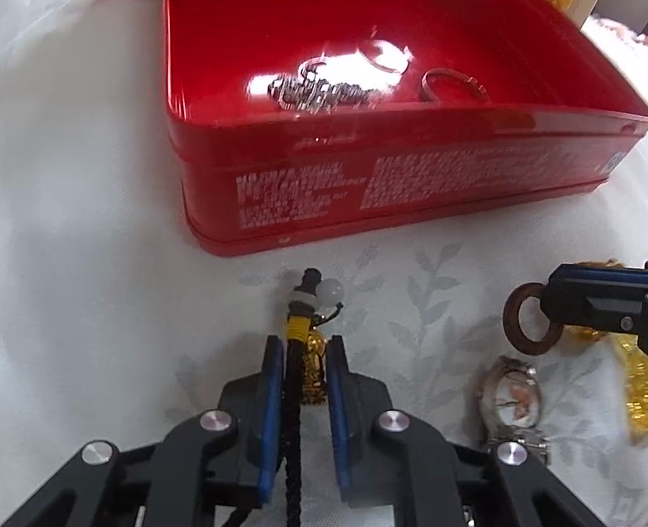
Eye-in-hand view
What depth would a depth sensor at the camera report for the spot at (380, 158)? 0.118 m.
Please give distance of the spot at (54, 150) from the spot at (178, 472). 0.178 m.
Are the camera and the spot at (229, 278) less than 0.2 m apart? Yes.
Tell me the distance from the camera to the spot at (404, 233). 0.164 m.
